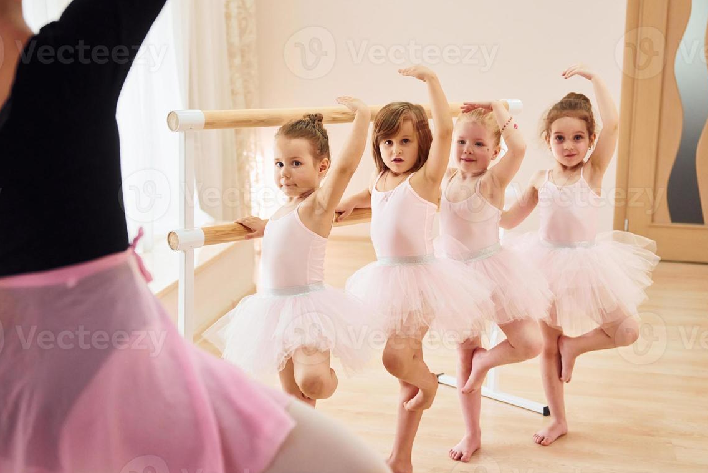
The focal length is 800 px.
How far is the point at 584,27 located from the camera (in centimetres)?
481

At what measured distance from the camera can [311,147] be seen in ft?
6.32

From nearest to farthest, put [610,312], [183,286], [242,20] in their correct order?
1. [183,286]
2. [610,312]
3. [242,20]

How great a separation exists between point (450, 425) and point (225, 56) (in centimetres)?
275

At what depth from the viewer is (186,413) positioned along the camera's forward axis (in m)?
0.74

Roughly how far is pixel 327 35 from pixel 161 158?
72.0 inches

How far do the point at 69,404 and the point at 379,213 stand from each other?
1427 mm

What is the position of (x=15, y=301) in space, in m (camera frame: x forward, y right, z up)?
(0.73, -0.31, -0.06)

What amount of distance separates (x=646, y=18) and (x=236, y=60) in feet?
7.97

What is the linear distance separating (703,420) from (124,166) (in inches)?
97.0

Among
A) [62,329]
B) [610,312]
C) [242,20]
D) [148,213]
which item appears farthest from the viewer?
[242,20]

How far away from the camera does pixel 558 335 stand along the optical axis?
2453mm

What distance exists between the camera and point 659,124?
15.4 ft

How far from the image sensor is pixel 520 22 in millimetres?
4890

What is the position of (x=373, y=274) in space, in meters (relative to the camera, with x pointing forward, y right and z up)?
(2.08, 0.05, -0.10)

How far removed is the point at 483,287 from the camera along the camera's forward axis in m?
2.13

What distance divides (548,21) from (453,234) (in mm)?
3031

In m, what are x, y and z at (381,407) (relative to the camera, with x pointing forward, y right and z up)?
(2.69, 0.09, -0.57)

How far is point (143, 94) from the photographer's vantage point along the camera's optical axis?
3555 mm

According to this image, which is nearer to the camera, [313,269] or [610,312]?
[313,269]

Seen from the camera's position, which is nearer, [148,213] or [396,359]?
[396,359]

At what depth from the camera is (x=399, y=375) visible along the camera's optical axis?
2059 millimetres

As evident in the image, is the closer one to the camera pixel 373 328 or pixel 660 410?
pixel 373 328
